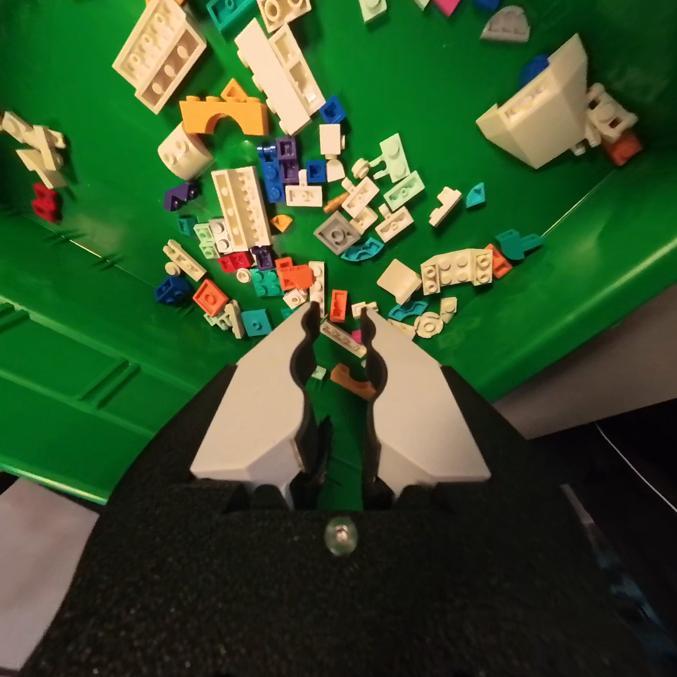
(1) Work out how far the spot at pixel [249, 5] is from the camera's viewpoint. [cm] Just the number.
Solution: 9.7
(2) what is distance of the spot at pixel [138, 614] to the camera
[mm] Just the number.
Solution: 41
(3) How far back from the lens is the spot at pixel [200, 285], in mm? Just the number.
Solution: 162
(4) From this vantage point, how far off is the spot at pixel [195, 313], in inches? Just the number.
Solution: 6.7
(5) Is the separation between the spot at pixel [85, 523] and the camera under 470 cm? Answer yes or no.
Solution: Yes.
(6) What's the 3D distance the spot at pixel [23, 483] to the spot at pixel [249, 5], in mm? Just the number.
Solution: 2697
